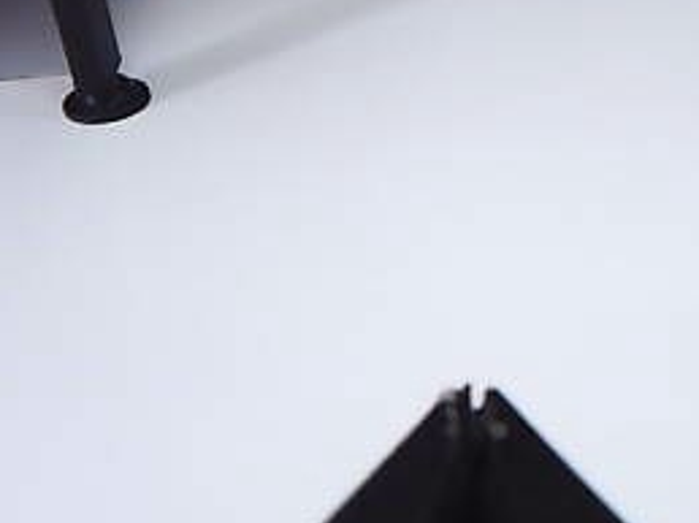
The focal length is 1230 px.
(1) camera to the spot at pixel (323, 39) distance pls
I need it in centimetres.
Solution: Approximately 44.5 centimetres
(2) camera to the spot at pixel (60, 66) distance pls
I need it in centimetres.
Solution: Approximately 44.9 centimetres
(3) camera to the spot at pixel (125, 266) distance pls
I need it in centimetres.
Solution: Approximately 34.3 centimetres
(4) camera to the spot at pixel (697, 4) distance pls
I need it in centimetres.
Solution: Approximately 43.4 centimetres
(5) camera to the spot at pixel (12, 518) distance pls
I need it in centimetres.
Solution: Approximately 27.3 centimetres
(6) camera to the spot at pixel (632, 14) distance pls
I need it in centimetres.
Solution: Approximately 43.4 centimetres
